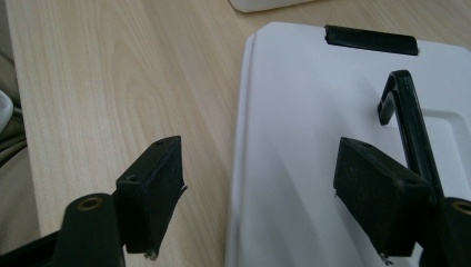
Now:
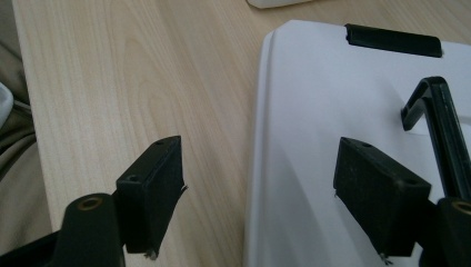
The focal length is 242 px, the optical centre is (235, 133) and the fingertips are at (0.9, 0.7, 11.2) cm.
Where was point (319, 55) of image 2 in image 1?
[299, 54]
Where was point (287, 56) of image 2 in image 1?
[267, 55]
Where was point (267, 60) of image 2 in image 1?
[249, 60]
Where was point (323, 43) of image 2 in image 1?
[303, 43]
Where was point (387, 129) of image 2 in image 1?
[364, 124]
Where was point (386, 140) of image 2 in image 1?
[365, 135]
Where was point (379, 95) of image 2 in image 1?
[357, 91]
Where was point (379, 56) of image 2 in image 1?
[357, 54]
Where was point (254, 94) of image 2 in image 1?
[238, 92]
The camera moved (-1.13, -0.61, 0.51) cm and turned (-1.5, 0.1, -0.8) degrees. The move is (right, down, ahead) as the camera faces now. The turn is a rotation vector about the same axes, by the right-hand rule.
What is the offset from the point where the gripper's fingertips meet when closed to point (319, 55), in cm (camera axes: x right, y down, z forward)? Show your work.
In image 1: (299, 54)
Lens distortion: small
Without the rotation = (299, 54) rotated by (1.5, -0.1, 0.8) degrees = (300, 48)
Parallax in x = 300 − 319 = -19 px
Pixels from centre = 300 − 235 = 65 px
Depth = (focal length × move right − pixels from centre × move ahead) / parallax = (242 × (-1.13) − 65 × 0.51) / (-19) = (-273.46 − 33.15) / (-19) = -306.61 / (-19) = 16.1 cm
Right of the camera = (x − centre x) × depth / focal length = (319 − 235) × 16.1 / 242 = 5.6 cm
Down from the camera = (y − centre y) × depth / focal length = (55 − 133) × 16.1 / 242 = -5.2 cm
From the fingertips = (right, down, depth) − fingertips = (5.6, -5.2, 16.1) − (0.9, 0.7, 11.2) = (4.7, -5.9, 4.9) cm
Would the fingertips close on that exact spot? no
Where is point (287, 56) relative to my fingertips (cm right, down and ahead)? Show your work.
In image 1: (267, 55)
Lens distortion: small
Without the rotation = (267, 55) rotated by (1.5, -0.1, 0.8) degrees = (268, 48)
Parallax in x = 268 − 287 = -19 px
Pixels from centre = 268 − 235 = 33 px
Depth = (focal length × move right − pixels from centre × move ahead) / parallax = (242 × (-1.13) − 33 × 0.51) / (-19) = (-273.46 − 16.83) / (-19) = -290.29 / (-19) = 15.3 cm
Right of the camera = (x − centre x) × depth / focal length = (287 − 235) × 15.3 / 242 = 3.3 cm
Down from the camera = (y − centre y) × depth / focal length = (56 − 133) × 15.3 / 242 = -4.9 cm
From the fingertips = (right, down, depth) − fingertips = (3.3, -4.9, 15.3) − (0.9, 0.7, 11.2) = (2.4, -5.6, 4.1) cm
Would the fingertips close on that exact spot? no
